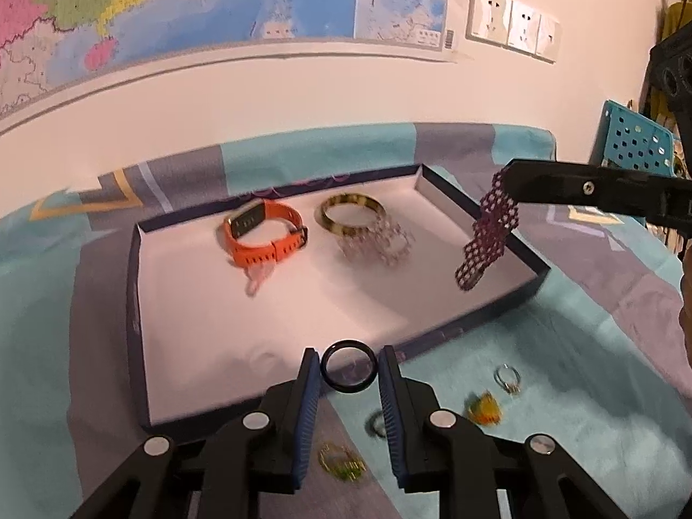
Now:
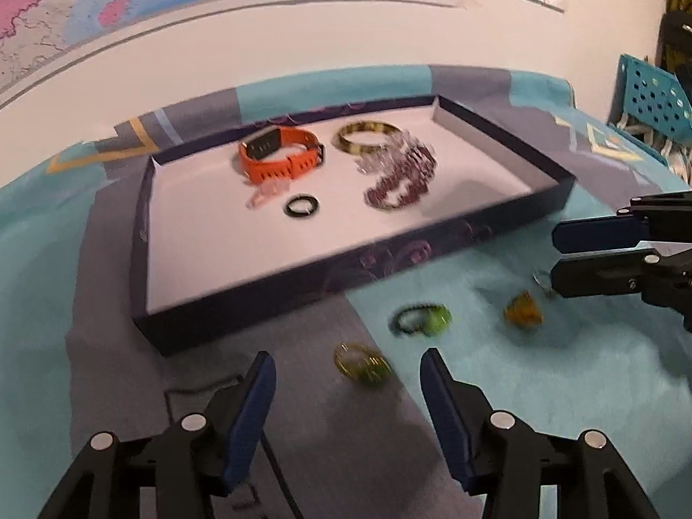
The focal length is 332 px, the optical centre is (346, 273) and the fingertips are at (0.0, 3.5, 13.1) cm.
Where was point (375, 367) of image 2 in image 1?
[354, 470]
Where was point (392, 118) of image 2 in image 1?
[374, 189]
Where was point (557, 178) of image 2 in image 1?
[533, 268]
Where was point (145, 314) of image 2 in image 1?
[149, 424]
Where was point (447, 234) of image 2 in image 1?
[421, 344]
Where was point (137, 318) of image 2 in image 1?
[142, 425]
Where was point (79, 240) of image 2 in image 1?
[68, 299]
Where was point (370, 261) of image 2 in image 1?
[350, 373]
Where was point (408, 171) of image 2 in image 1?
[387, 260]
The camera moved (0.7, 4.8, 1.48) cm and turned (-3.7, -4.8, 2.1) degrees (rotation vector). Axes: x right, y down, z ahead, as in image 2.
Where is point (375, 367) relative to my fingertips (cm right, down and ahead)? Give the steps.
Match in image 1: (354, 470)
Lens distortion: too large to triangulate
Estimated depth: about 13.4 cm
Right of the camera = (x - centre x) * depth / focal length = (375 - 346) * 13.4 / 332 = 1.2 cm
Down from the camera = (y - centre y) * depth / focal length = (367 - 273) * 13.4 / 332 = 3.8 cm
Offset = (right, down, depth) - fingertips = (1.2, 3.8, 13.4) - (0.0, 3.5, 13.1) = (1.2, 0.3, 0.3) cm
Would closing now pinch that exact spot? yes
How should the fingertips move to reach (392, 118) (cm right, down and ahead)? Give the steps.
Match in image 1: (374, 189)
Lens distortion: too large to triangulate
Estimated depth: about 31.0 cm
Right of the camera: about 4.6 cm
Down from the camera: about -15.7 cm
Offset = (right, down, depth) - fingertips = (4.6, -15.7, 31.0) - (0.0, 3.5, 13.1) = (4.6, -19.2, 17.9) cm
Would closing now pinch that exact spot? no
